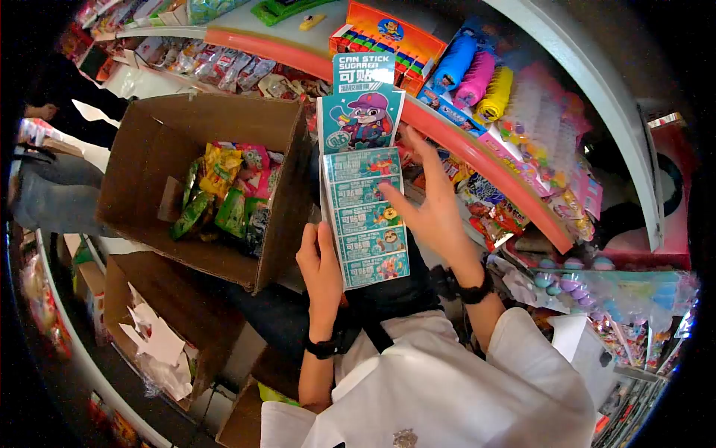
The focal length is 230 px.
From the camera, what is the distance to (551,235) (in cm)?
43.7

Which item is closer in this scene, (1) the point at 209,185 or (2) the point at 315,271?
(2) the point at 315,271

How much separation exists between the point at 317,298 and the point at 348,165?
0.613 ft

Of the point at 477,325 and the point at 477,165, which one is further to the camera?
the point at 477,165

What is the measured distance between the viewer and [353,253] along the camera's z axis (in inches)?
13.60

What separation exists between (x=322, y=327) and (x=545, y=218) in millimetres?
546

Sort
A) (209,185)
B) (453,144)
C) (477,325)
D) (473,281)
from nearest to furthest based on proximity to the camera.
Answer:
(473,281), (477,325), (453,144), (209,185)

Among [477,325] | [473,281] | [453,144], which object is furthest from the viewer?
[453,144]

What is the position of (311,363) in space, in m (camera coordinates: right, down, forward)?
(-0.073, 0.221, 0.310)

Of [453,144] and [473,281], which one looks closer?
[473,281]

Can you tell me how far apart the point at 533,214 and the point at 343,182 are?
45.7 cm

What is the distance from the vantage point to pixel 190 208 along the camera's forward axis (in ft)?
2.158

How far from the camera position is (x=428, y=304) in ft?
1.394

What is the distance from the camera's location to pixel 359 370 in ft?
1.028

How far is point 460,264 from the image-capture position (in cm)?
26.6

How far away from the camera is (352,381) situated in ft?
0.990

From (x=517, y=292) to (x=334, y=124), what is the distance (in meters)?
1.106

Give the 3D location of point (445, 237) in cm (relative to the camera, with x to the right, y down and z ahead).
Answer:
(10.3, 1.5, 25.4)

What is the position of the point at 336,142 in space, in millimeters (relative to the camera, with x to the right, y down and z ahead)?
(-28, -109, 291)

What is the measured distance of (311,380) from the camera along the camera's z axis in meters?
0.309

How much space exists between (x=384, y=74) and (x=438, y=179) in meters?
0.135

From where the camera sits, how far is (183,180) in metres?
0.676

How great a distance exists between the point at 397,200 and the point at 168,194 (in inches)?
32.59
